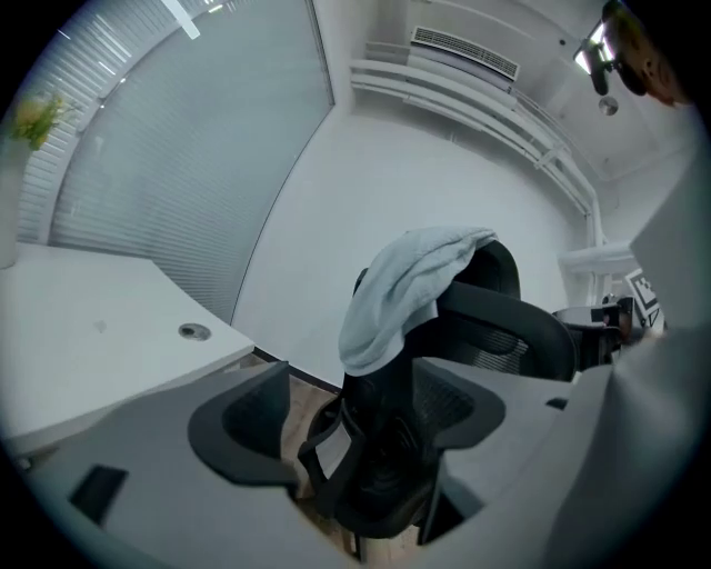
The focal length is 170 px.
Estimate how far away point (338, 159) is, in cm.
137.1
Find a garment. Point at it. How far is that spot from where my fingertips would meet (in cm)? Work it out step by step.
Where the fingertips would meet: at (367, 356), depth ≈ 11.0 cm
Garment: at (396, 297), depth ≈ 19.8 cm
Ahead = object depth - fingertip depth = 19.8 - 11.0 = 8.8 cm
Right of the fingertips ≈ 4.1 cm
Down from the fingertips ≈ -3.2 cm
Distance = √(ahead² + right² + down²) = √(8.8² + 4.1² + (-3.2)²) = 10.2 cm
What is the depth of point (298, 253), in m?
1.307
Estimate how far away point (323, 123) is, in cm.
114.0
